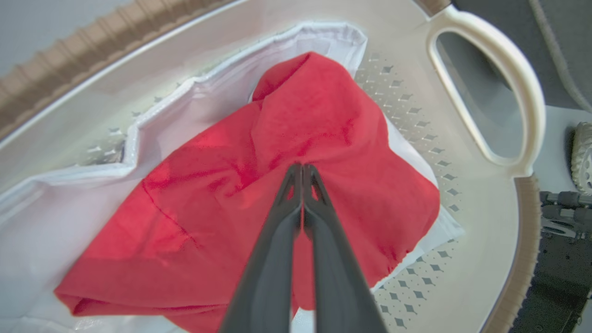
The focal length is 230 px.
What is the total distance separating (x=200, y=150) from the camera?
144 millimetres

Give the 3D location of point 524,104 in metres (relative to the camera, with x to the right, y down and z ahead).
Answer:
(0.126, -0.039, 0.117)

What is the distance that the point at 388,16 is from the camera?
140 millimetres

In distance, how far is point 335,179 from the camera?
124 mm

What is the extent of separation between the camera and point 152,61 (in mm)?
109

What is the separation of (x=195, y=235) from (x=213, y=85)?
0.302ft

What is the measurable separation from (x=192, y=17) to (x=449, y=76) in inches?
6.16

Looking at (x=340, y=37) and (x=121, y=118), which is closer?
(x=121, y=118)

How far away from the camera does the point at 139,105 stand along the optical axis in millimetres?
120

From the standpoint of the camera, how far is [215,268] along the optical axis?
0.136 meters

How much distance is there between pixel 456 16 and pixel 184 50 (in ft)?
0.483

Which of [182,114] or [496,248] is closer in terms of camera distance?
[182,114]

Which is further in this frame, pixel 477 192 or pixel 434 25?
pixel 477 192

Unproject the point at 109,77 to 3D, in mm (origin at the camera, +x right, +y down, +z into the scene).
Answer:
(-86, -45, 100)

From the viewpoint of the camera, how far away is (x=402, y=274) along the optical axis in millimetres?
186

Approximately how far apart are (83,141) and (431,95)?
21.3 cm

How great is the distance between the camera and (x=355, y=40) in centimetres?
15.7
